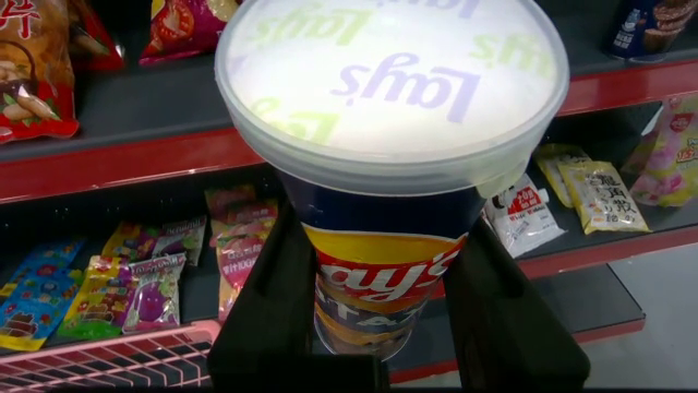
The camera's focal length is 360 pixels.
[request] How far off is the surface at [637, 149] from the surface at [165, 250]? [m] Leave out the unit.
[reply] 1.037
[request] Please report the distance between the lens and the surface at [115, 295]. [m] Leave out the unit.
[reply] 0.683
[request] Say the depth of the surface at [602, 121]. [m] Leave out the unit.
[reply] 0.913
